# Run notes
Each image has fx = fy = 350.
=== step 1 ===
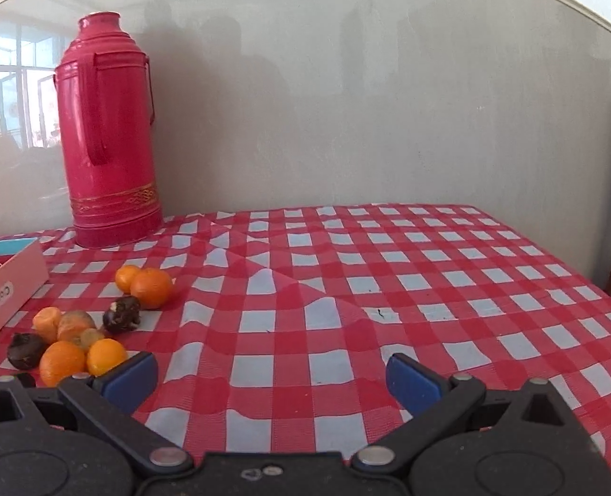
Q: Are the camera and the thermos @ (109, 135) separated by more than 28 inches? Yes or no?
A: No
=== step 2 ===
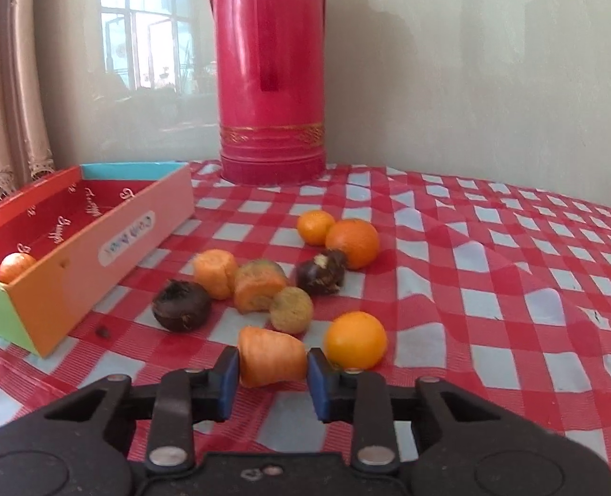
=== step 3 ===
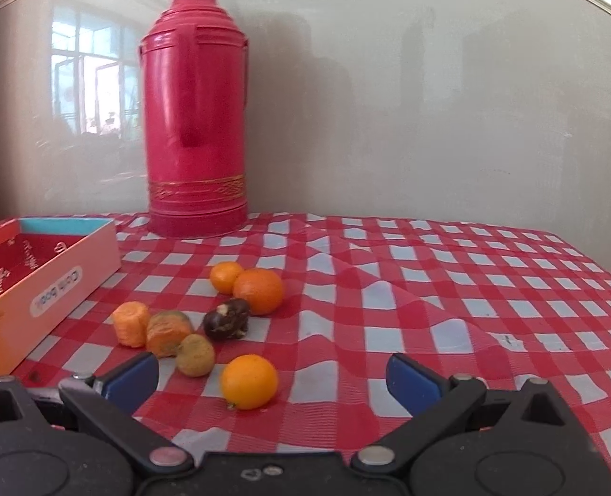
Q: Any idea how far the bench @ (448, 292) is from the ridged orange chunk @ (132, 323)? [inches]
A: 11.7
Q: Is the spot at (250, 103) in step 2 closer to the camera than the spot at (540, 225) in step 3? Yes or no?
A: Yes
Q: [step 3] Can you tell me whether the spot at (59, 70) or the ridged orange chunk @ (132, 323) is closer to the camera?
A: ridged orange chunk @ (132, 323)
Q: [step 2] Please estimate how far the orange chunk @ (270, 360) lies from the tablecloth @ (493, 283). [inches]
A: 8.5
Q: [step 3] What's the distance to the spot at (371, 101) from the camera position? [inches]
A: 21.3
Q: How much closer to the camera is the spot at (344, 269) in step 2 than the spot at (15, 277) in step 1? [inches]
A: 2.0
